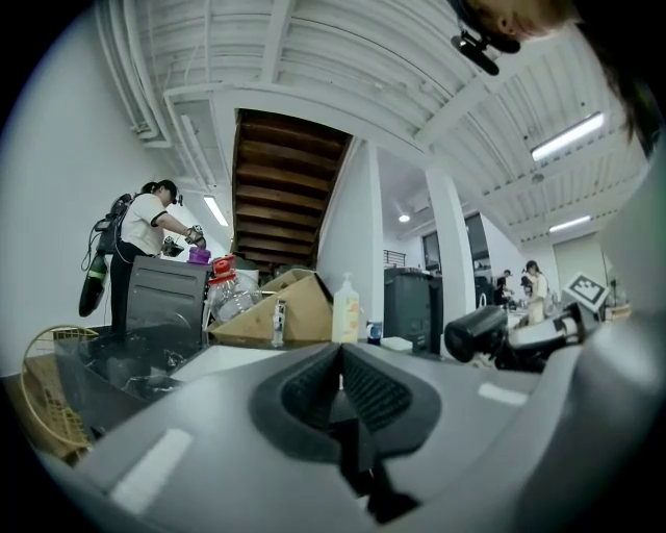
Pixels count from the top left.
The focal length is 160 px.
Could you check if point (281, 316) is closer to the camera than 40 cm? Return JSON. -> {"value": false}
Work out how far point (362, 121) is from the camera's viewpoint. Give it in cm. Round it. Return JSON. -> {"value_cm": 121}
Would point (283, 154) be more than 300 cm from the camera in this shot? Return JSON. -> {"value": false}
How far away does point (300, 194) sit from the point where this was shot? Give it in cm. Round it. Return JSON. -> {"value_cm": 202}
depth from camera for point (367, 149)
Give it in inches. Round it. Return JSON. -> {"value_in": 56}
